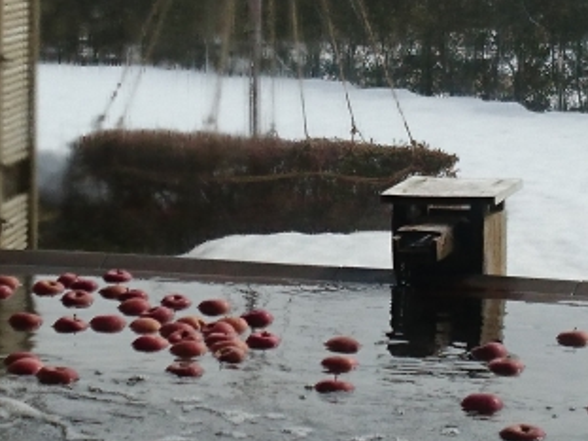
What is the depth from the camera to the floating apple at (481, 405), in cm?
339.5
